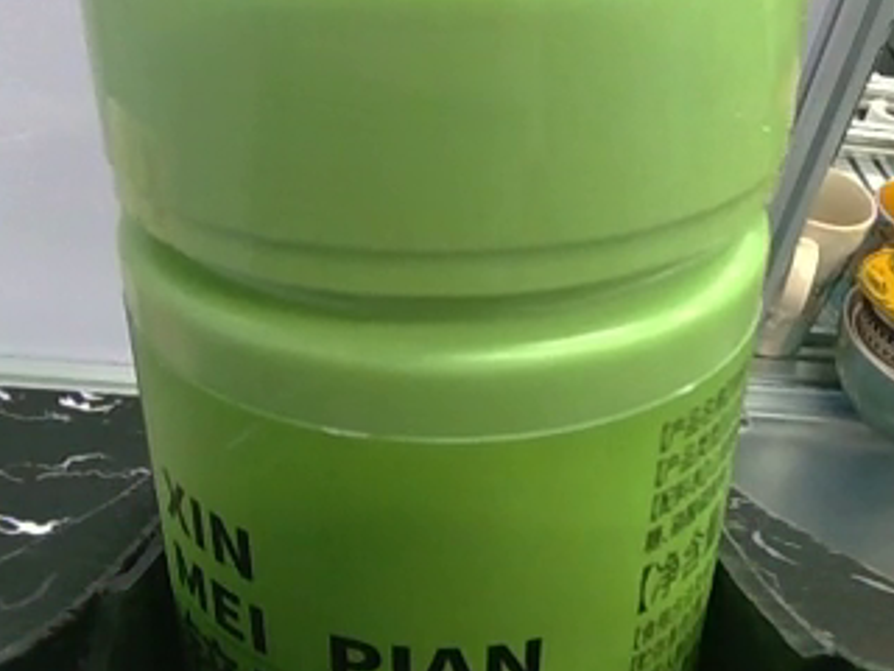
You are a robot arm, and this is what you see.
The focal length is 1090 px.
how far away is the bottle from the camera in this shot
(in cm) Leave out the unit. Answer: 7.2
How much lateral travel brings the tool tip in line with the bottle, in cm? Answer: 0.2 to the right
